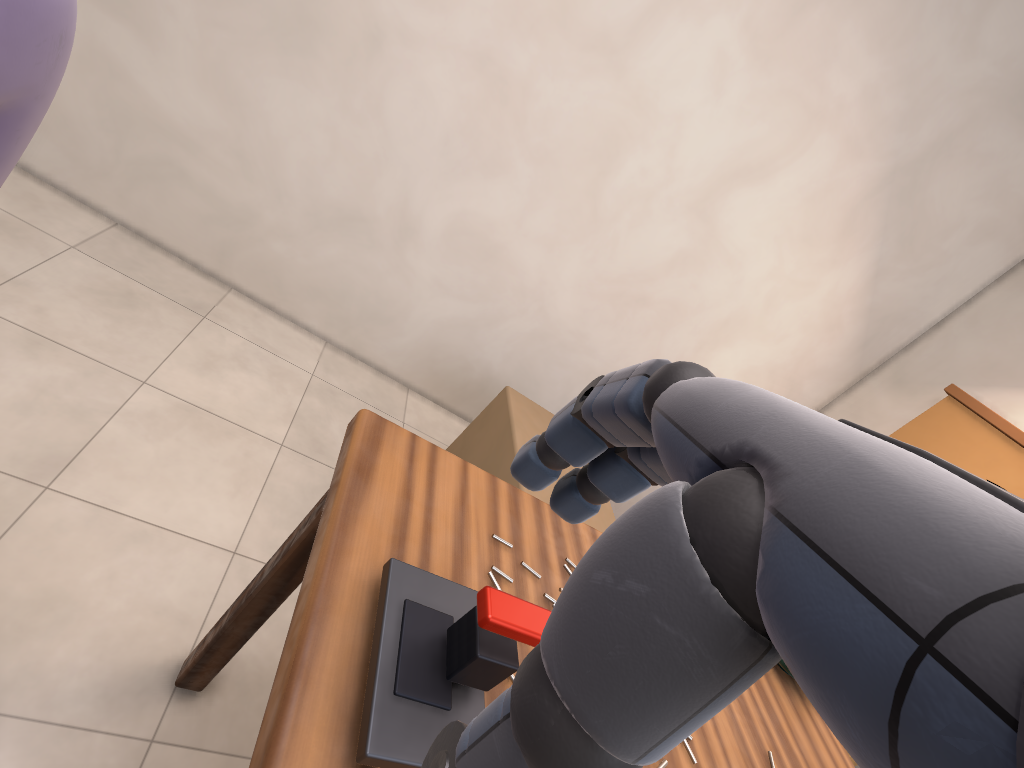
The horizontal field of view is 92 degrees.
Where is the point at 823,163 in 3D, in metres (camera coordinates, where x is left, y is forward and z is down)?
(-1.161, 1.855, -0.822)

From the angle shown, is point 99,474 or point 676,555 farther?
point 99,474

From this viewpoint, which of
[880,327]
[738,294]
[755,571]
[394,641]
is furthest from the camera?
[880,327]

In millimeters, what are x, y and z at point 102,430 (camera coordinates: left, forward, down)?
(1001, 1216, 114)

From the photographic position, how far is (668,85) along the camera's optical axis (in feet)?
5.461

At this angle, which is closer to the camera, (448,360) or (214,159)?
(214,159)

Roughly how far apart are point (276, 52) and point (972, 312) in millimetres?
2937

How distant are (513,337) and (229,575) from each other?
1.355 meters

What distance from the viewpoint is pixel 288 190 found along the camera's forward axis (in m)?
1.741

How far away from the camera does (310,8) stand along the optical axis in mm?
1468

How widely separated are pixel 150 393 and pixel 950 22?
8.976ft

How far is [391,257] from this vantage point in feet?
6.259

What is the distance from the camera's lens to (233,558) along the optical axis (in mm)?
1211

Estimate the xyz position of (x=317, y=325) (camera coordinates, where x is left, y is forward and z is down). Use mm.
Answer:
(797, 2039, -240)

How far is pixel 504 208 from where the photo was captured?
1.843m

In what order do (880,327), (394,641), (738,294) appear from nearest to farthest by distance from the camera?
(394,641) < (738,294) < (880,327)

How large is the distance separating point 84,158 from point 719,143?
2.153 meters

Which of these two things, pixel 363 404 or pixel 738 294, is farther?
pixel 738 294

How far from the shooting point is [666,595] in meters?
0.065

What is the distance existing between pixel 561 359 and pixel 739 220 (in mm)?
901

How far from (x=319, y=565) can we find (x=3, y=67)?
454 millimetres

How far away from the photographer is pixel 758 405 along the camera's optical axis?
0.081m

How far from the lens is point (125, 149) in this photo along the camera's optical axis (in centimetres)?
162.7
